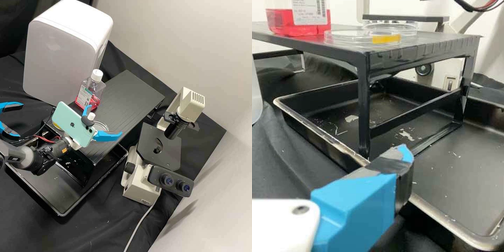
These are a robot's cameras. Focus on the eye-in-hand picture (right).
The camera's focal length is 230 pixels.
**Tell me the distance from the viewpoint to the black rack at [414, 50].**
259mm.

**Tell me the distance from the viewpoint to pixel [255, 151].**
340mm.

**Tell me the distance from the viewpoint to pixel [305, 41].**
285mm.

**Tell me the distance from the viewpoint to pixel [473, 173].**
315mm.

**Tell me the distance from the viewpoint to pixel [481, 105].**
429mm.

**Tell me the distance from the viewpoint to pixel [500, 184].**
298mm.

